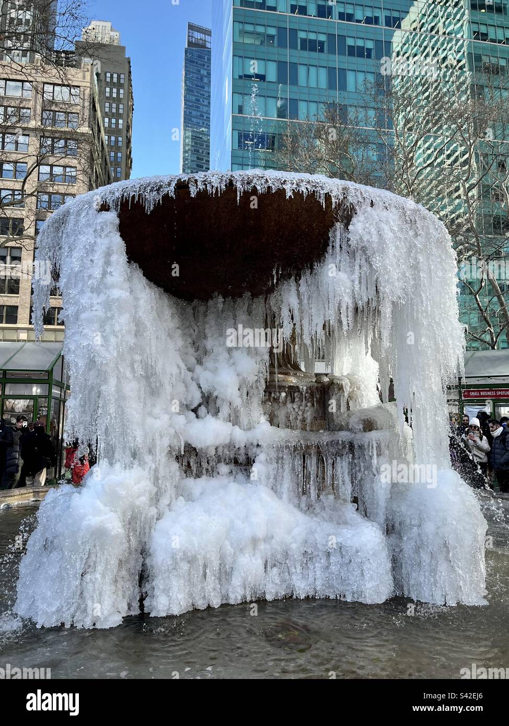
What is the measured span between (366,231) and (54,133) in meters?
17.8

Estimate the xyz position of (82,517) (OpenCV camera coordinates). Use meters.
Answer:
(-1.33, 1.19, 3.95)

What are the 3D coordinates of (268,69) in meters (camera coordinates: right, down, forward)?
(1.30, -26.53, 46.19)

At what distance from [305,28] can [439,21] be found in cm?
1799

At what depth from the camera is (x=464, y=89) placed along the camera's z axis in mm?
18656

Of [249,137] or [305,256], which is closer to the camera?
[305,256]

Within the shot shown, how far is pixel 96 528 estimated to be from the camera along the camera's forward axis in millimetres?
3926

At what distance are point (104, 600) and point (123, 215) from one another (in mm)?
3278

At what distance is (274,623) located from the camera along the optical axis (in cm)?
388

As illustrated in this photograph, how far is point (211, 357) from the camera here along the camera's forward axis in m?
5.68

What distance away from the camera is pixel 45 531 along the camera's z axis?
426cm

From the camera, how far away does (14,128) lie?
15.7m

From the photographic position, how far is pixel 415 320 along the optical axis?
5.30m

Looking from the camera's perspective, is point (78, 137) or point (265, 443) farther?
point (78, 137)

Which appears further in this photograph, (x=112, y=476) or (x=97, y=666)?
(x=112, y=476)

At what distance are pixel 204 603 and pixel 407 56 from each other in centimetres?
3638

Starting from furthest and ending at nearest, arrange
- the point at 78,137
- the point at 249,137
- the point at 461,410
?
1. the point at 249,137
2. the point at 78,137
3. the point at 461,410

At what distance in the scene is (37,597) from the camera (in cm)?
402

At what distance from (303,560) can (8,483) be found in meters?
8.61

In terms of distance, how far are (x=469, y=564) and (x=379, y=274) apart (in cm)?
275

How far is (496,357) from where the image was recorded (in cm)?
1416

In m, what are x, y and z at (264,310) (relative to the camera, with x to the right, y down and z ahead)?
(0.12, -0.61, 5.97)
